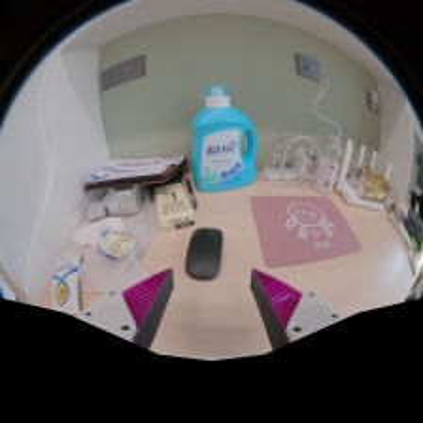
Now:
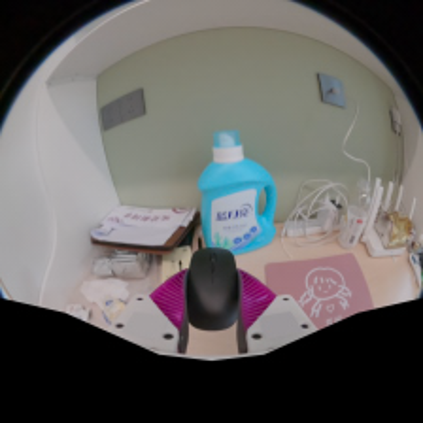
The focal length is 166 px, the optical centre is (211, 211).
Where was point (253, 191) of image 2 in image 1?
[238, 131]
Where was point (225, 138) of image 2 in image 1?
[216, 90]
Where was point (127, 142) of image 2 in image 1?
[124, 99]
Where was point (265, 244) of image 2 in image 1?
[248, 183]
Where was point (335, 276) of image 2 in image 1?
[315, 210]
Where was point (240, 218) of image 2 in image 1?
[227, 153]
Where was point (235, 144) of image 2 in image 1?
[223, 95]
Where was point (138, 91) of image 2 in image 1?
[140, 57]
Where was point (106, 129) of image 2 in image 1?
[105, 89]
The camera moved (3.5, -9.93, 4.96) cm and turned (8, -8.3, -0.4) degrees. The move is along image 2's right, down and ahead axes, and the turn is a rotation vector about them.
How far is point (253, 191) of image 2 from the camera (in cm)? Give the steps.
In image 1: (238, 131)
Lens distortion: too large to triangulate
Depth by eye: about 32.0 cm
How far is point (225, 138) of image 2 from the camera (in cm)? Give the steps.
In image 1: (216, 90)
Lens distortion: too large to triangulate
Depth by eye: about 28.6 cm
